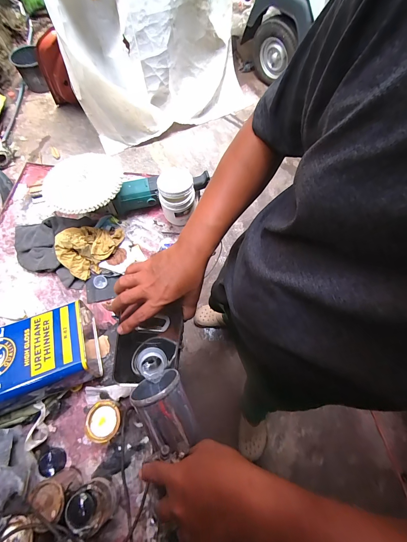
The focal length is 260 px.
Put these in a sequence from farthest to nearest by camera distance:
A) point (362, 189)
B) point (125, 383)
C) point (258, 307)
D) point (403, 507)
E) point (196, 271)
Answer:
1. point (403, 507)
2. point (125, 383)
3. point (196, 271)
4. point (258, 307)
5. point (362, 189)

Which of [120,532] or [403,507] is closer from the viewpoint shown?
[120,532]

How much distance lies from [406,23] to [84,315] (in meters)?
0.67

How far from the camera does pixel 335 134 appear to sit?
22.1 centimetres

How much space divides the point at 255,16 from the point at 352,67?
2.29m

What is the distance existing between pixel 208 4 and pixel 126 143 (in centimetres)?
95.6

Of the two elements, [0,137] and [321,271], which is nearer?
[321,271]

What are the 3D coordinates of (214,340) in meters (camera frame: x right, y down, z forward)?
(0.052, 0.350, 1.378)

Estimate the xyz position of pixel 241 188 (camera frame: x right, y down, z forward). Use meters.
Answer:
(0.055, -0.125, 0.384)

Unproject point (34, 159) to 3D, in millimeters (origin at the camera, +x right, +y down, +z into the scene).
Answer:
(-1236, -815, 1774)

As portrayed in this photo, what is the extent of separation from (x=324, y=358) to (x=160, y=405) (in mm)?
232

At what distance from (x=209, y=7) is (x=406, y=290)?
6.548 feet

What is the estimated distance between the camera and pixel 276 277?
0.32 metres

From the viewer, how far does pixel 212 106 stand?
6.553ft

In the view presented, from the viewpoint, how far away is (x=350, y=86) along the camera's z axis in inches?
8.22

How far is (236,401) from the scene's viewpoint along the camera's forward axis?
1233 millimetres

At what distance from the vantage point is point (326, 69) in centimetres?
22.2

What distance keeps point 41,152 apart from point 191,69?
123.5 cm

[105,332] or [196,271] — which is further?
[105,332]

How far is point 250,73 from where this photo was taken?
222.8 cm

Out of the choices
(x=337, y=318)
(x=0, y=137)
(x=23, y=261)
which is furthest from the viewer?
(x=0, y=137)

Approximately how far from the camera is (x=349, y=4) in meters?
0.20

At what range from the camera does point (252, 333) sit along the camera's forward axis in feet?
1.26
